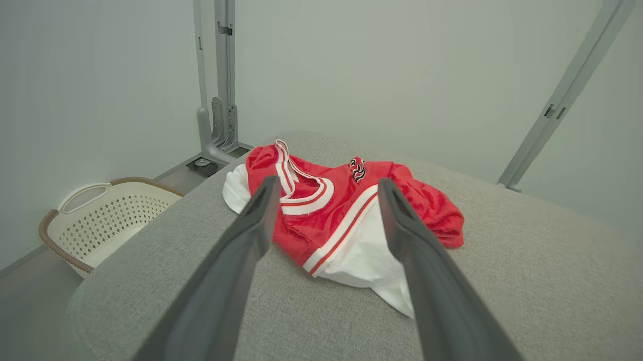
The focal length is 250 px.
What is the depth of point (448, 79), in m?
0.636
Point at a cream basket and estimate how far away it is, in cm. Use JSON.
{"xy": [101, 221], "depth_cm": 55.7}
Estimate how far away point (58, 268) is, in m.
0.481
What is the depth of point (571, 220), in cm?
38.1
